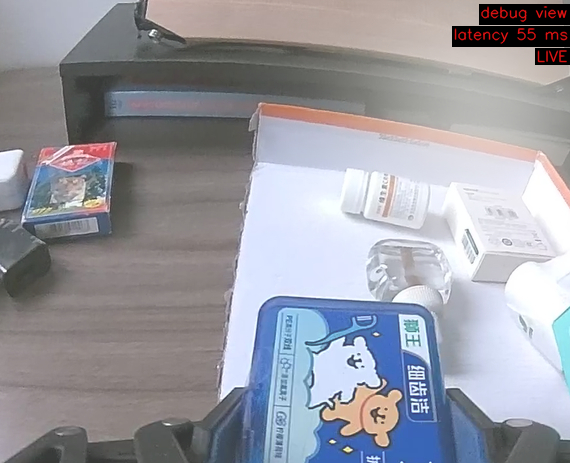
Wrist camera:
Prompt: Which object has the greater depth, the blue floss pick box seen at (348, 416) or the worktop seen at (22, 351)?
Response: the worktop

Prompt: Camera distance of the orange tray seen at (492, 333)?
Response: approx. 25.5 cm

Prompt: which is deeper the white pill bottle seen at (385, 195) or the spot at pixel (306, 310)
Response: the white pill bottle seen at (385, 195)

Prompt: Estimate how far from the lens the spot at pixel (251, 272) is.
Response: approx. 27.7 cm

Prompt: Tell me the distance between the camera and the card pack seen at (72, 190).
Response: approx. 29.5 cm

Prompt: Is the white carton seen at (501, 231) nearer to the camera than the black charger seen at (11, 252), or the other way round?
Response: the black charger

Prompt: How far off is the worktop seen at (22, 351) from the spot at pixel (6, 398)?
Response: approx. 2.8 cm

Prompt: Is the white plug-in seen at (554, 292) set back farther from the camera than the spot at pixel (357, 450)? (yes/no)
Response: yes

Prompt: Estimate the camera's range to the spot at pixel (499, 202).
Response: approx. 31.7 cm

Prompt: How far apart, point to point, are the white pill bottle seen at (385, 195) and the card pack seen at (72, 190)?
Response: approx. 20.0 cm

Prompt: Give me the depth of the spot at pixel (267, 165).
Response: approx. 36.4 cm

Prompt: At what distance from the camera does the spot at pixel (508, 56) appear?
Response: approx. 37.6 cm

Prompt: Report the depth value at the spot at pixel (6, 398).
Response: approx. 19.8 cm

